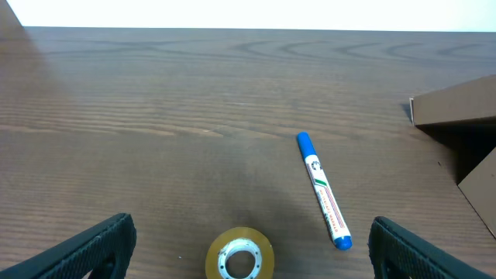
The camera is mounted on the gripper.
1. To bring the marker at x=333, y=216 within the gripper's grasp, should the gripper travel toward the camera image's left side?
(a) yes
(b) no
b
2. Suppose a hand presses on the camera-view right side of the marker at x=333, y=216 and shoves it sideways; will the marker at x=333, y=216 go toward the gripper or away from the gripper?
(a) toward the gripper
(b) away from the gripper
a
